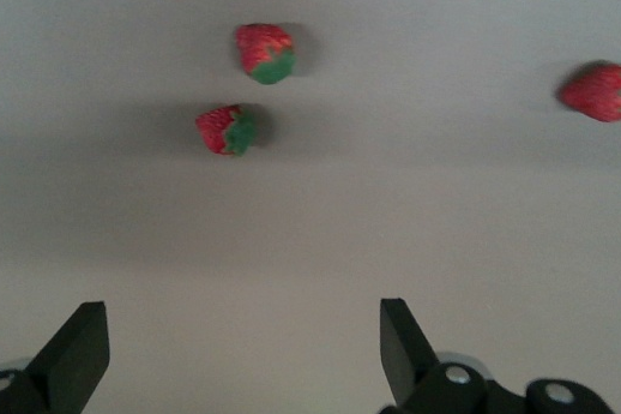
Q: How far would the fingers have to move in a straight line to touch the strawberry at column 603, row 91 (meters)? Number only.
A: 0.217
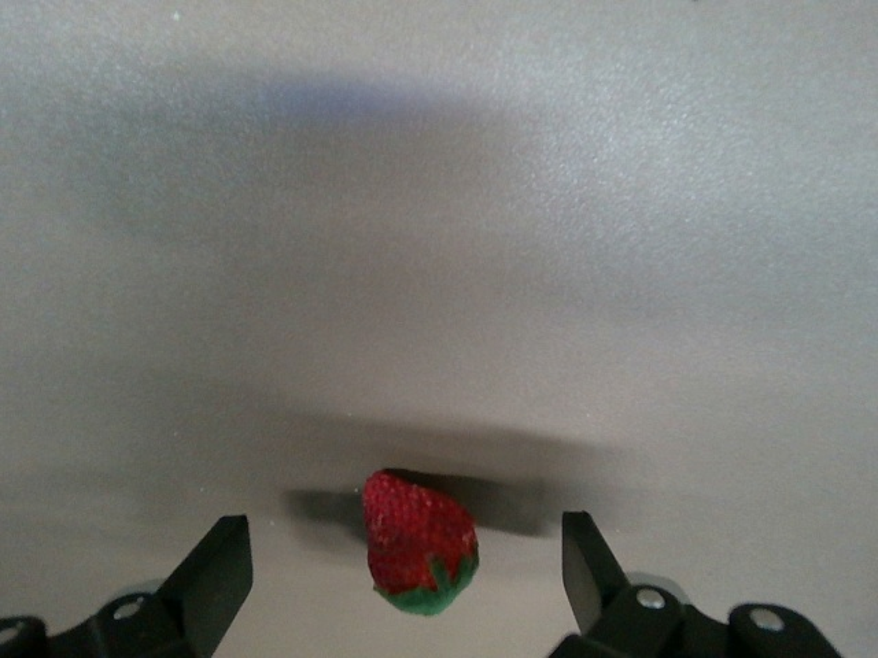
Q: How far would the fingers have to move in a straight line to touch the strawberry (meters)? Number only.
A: 0.032
